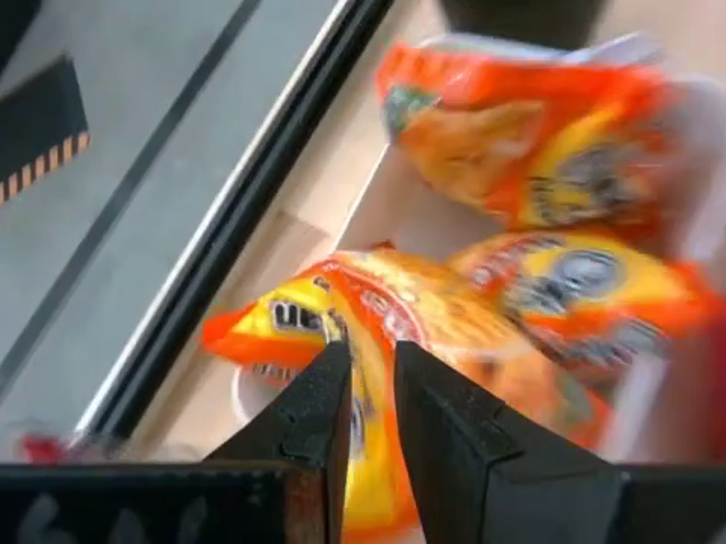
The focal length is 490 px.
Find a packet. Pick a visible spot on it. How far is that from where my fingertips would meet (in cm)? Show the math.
Where the fingertips would meet: at (373, 362), depth ≈ 11.0 cm
Packet: at (533, 138), depth ≈ 16.1 cm
Ahead = object depth − fingertip depth = 16.1 − 11.0 = 5.1 cm
Right of the fingertips ≈ 5.7 cm
Down from the fingertips ≈ -6.5 cm
Distance = √(ahead² + right² + down²) = √(5.1² + 5.7² + (-6.5)²) = 10.0 cm
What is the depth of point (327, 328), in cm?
17.7
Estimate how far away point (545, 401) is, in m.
0.156
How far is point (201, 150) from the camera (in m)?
1.546
